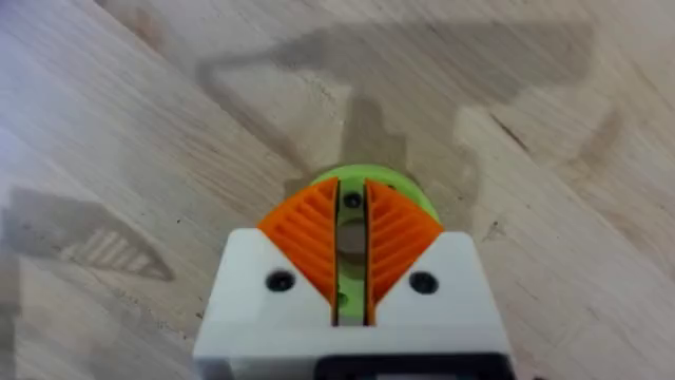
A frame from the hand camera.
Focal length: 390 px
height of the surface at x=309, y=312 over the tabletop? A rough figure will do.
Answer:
13 cm.
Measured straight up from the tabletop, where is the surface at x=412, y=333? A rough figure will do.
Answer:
14 cm.
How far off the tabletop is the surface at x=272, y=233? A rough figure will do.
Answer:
10 cm.
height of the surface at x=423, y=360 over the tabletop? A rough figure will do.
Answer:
15 cm.
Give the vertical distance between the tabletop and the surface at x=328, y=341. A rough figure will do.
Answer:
14 cm.
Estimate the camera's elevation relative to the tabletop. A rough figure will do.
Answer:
22 cm.
